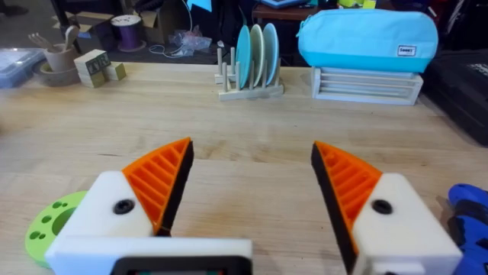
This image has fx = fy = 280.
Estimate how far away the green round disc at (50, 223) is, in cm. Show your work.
Real size: about 6.9 cm
Opposite edges: (33, 259), (64, 196)
Apparent size = sqrt((64 - 33)^2 + (259 - 196)^2) = 70 px
Distance from the camera = focal length * real size / apparent size = 280 * 6.9 / 70 = 27.6 cm
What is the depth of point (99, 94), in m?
0.515
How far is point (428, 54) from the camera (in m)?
0.474
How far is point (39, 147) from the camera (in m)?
0.410
